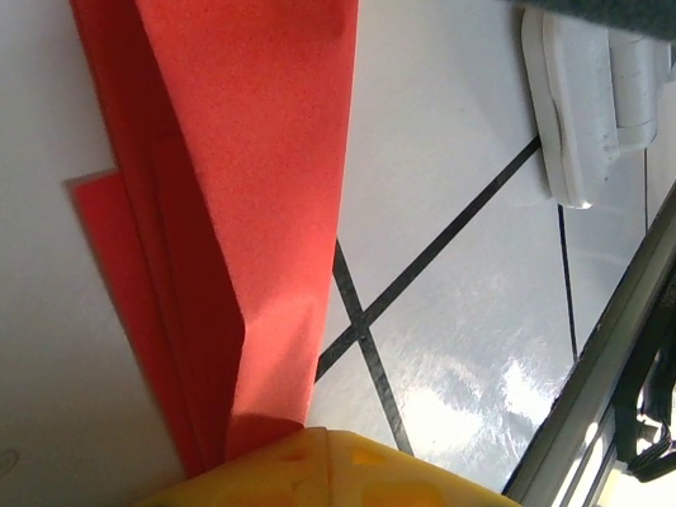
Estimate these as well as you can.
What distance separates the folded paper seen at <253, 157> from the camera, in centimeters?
7 centimeters, roughly.
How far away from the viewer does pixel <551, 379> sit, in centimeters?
Close to 19 centimeters.
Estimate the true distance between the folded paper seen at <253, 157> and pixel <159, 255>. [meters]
Best guess: 0.02 meters.
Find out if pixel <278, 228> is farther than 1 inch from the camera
yep
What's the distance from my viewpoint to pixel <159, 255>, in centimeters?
7 centimeters.
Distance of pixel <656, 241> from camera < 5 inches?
nope
